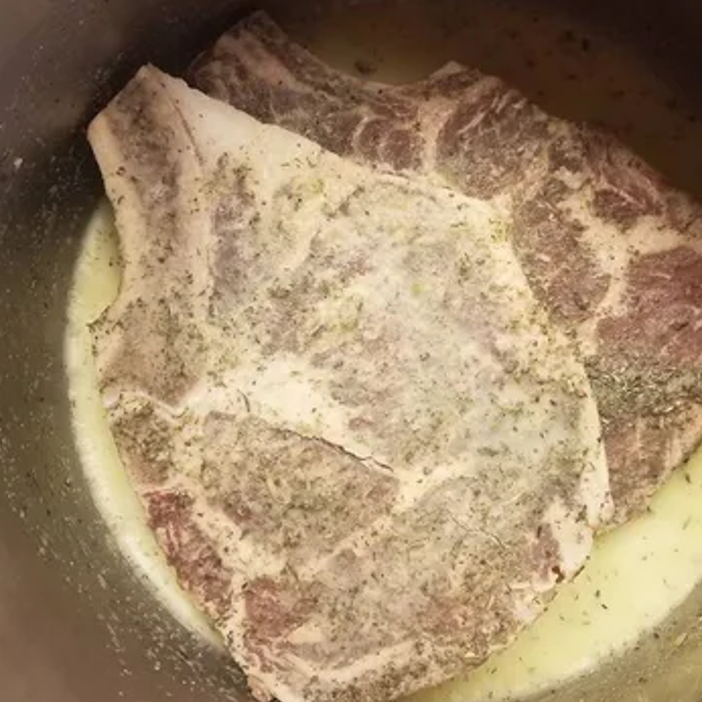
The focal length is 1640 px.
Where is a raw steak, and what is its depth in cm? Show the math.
Position in the image: (333, 402)
Edges: (145, 74), (479, 658)
Size in pixels = sqrt((479 - 145)^2 + (658 - 74)^2) = 673 px
Actual size: about 22.0 cm
Depth = focal length * actual size / size in pixels = 1640 * 22.0 / 673 = 53.6 cm
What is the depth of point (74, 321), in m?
0.575
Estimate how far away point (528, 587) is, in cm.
53.1
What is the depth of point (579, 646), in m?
0.559
